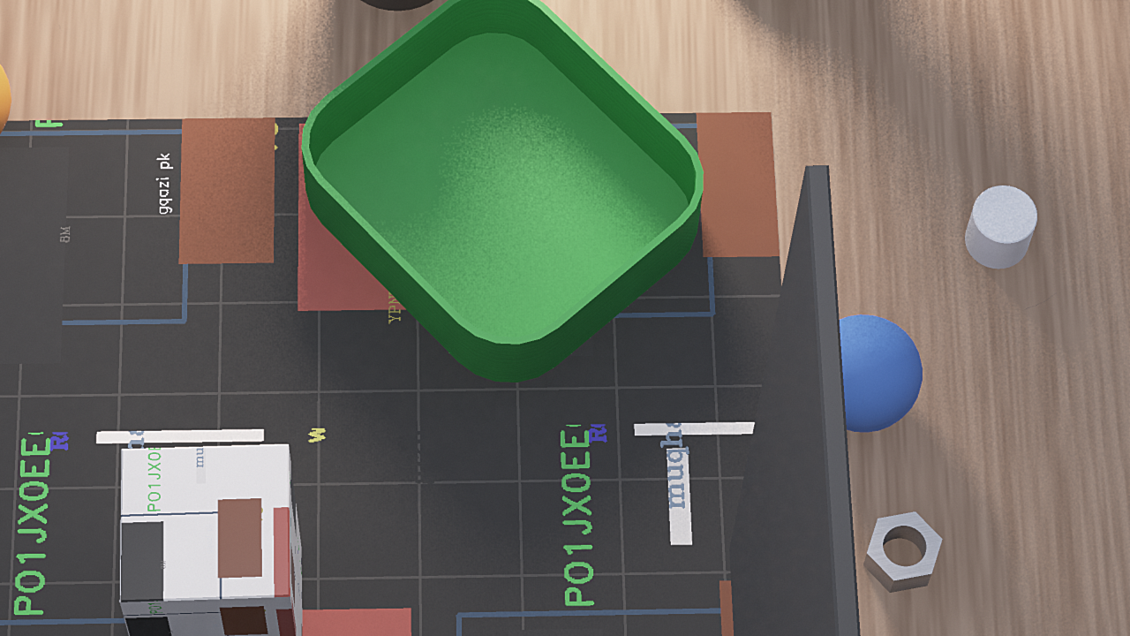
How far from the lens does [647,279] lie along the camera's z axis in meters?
1.658

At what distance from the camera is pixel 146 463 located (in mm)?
1485

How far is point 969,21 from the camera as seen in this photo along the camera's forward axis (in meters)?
1.740

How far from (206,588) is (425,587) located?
0.546 feet

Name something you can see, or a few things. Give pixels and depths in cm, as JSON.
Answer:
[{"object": "ball", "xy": [877, 372], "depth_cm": 159.5}, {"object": "nut", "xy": [909, 532], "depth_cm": 160.9}]

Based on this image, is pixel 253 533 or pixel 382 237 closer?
pixel 253 533

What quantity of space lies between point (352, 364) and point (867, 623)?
28.0 cm

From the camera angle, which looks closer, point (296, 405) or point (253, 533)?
point (253, 533)

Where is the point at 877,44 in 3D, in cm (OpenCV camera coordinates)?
(16.1, -14.1, 173.3)

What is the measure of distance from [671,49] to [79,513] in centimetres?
38.6

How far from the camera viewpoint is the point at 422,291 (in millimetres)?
1622

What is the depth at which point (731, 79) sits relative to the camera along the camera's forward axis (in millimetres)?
1722

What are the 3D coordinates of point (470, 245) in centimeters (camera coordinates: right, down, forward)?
(-4.7, -3.6, 167.4)

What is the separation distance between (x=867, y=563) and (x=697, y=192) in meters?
0.198

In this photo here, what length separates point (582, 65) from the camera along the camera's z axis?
66.50 inches

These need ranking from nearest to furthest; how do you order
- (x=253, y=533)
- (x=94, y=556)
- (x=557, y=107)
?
(x=253, y=533), (x=94, y=556), (x=557, y=107)

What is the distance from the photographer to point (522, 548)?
1.611m

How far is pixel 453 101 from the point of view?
1708 millimetres
